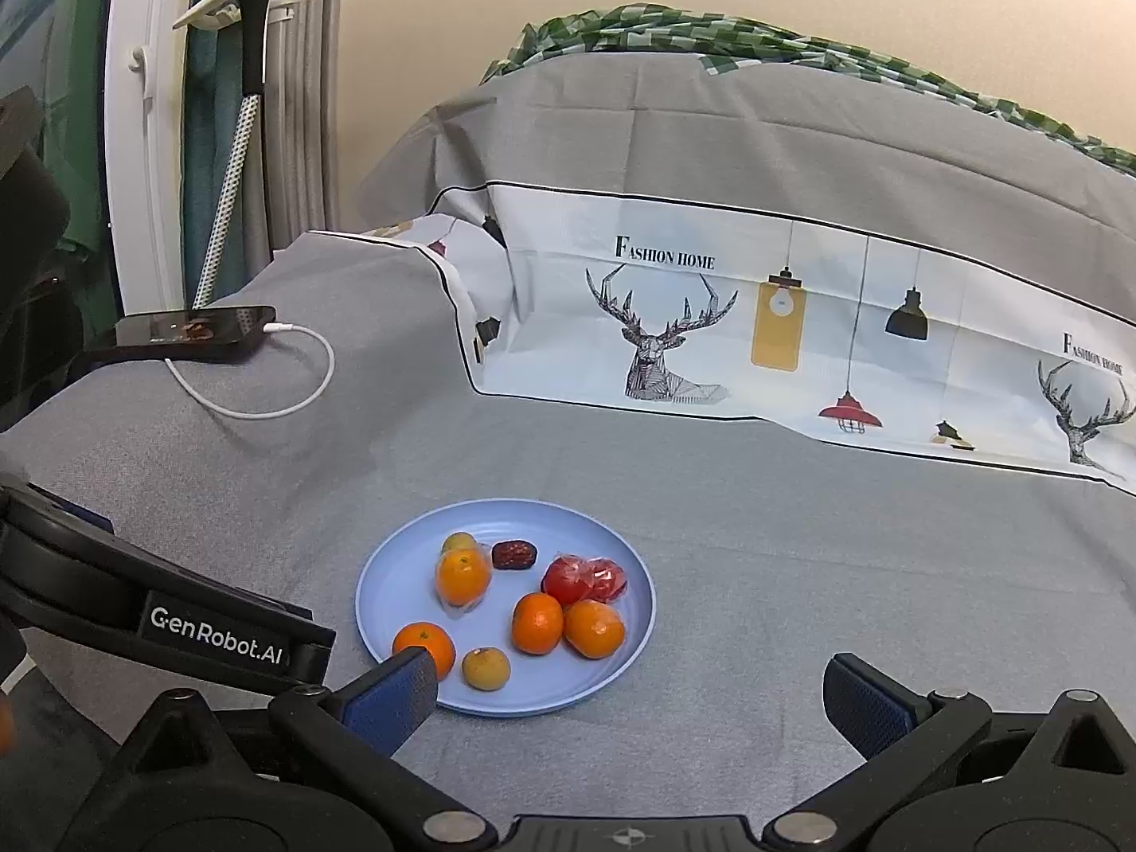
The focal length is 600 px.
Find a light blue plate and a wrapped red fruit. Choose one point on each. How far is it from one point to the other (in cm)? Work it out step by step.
Light blue plate: at (638, 619), depth ≈ 37.9 cm
Wrapped red fruit: at (586, 580), depth ≈ 37.4 cm
Offset across the image ≈ 4.1 cm
Depth offset = 37.9 - 37.4 = 0.5 cm
Total distance = √(offset across the image² + depth offset²) = √(4.1² + 0.5²) = 4.1 cm
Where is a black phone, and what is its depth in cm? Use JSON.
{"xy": [192, 332], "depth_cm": 32.6}
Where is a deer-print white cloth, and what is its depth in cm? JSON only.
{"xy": [797, 332], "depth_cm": 69.6}
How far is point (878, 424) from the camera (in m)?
0.668
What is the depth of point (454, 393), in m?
0.603
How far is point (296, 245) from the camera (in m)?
0.530
